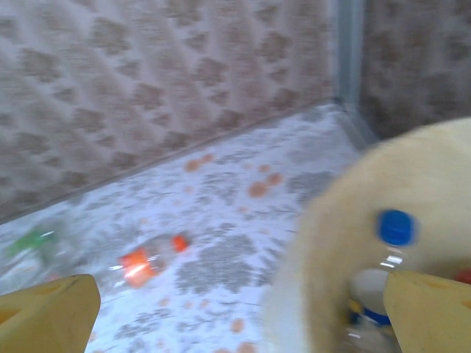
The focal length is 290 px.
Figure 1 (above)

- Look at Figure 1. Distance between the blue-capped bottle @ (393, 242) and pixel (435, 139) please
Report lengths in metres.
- 0.092 m
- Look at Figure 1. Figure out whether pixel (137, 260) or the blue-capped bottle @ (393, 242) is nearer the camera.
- the blue-capped bottle @ (393, 242)
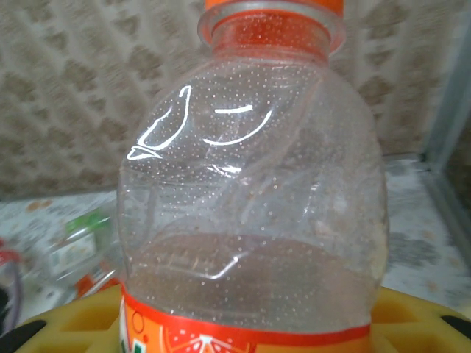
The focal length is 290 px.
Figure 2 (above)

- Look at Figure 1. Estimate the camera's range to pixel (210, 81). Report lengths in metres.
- 0.615 m
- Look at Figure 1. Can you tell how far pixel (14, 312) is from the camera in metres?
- 0.069 m
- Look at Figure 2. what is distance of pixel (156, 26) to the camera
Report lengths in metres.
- 0.492 m
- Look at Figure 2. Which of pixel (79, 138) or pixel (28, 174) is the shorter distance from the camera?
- pixel (79, 138)
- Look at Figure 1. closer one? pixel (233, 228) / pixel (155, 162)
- pixel (233, 228)
